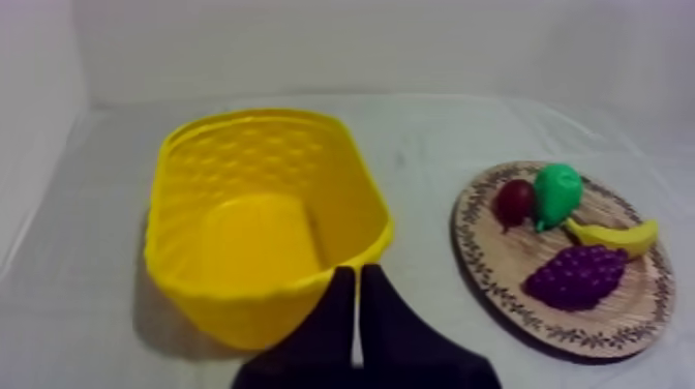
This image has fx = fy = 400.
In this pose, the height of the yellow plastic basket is 0.114 meters.
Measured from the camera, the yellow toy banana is 0.406 meters away.
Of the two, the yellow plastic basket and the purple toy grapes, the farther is the yellow plastic basket.
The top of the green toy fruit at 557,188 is 0.064 meters above the table.
